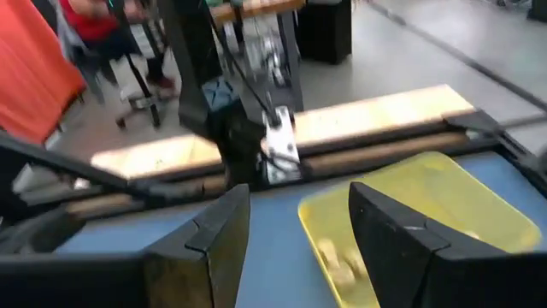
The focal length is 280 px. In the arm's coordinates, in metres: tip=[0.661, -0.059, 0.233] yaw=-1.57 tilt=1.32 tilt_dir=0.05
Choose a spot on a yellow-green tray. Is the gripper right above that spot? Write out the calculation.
Yellow-green tray: at (427, 205)
Where the gripper would land: below the picture
Gap right in the picture: about 0.150 m
Gap up in the picture: about 0.168 m
Picture right, in the arm's axes = (cos(yaw), sin(yaw)) = (cos(-1.57), sin(-1.57)) = (0.001, -1.000)
Picture up, in the arm's axes = (-sin(yaw), cos(yaw)) = (1.000, 0.001)
Move = gap right * picture right + gap up * picture up = 0.150 * (0.001, -1.000) + 0.168 * (1.000, 0.001) = (0.168, -0.150) m
Target = tip + move = (0.661, -0.059) + (0.168, -0.150) = (0.829, -0.209) m
Length of the move = sqrt(0.168^2 + (-0.150)^2) = 0.225 m
Lined up (within 0.02 m)? 0.225 >= 0.02, so no
